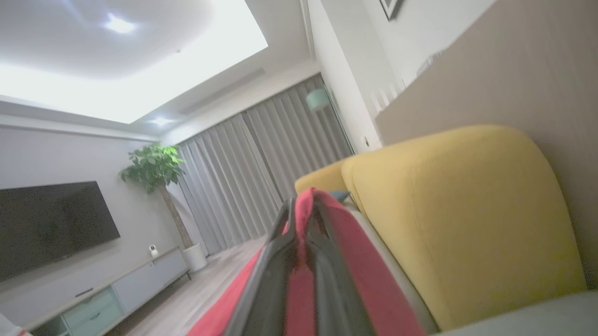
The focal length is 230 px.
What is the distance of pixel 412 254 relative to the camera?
54.8 centimetres

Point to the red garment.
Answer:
(359, 270)

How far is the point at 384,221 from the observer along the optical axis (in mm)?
765

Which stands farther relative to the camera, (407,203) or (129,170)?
(129,170)

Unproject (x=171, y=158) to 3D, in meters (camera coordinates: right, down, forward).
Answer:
(-1.927, -0.416, 3.437)

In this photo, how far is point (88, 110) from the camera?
2.739 m

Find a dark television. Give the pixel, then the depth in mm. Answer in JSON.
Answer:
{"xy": [51, 224], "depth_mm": 2022}

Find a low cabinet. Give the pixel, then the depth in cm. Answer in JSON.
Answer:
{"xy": [116, 294], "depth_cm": 209.4}

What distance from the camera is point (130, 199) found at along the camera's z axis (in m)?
3.049

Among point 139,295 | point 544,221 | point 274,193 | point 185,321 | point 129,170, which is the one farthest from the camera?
point 274,193

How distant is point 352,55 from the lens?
1736 mm

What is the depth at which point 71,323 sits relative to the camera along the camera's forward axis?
1692 mm

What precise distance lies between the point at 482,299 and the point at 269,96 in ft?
12.821

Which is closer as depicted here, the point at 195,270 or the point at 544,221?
the point at 544,221

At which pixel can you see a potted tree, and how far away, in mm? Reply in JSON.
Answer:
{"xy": [154, 168], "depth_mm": 3296}

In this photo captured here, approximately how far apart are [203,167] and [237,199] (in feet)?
2.763

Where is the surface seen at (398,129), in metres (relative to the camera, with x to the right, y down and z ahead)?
(0.575, -0.331, 1.328)

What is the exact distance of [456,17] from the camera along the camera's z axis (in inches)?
34.78

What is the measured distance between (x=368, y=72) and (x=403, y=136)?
732 mm

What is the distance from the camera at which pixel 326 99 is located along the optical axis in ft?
10.559

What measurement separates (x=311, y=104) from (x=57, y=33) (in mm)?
2635
